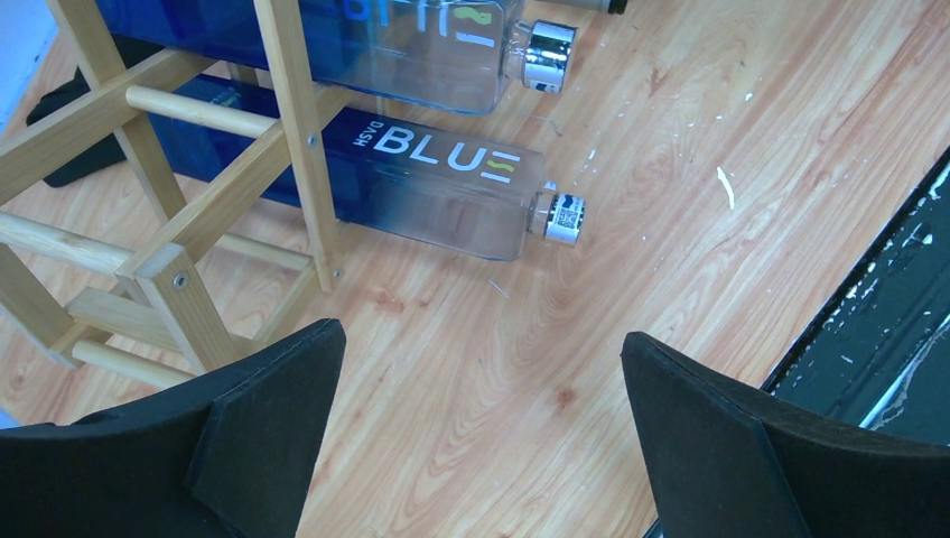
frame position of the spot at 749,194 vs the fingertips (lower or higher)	higher
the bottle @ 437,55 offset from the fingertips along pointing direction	16.2 centimetres
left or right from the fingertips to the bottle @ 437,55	left
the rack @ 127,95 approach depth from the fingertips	16.4 centimetres
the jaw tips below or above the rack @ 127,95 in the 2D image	below
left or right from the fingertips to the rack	left
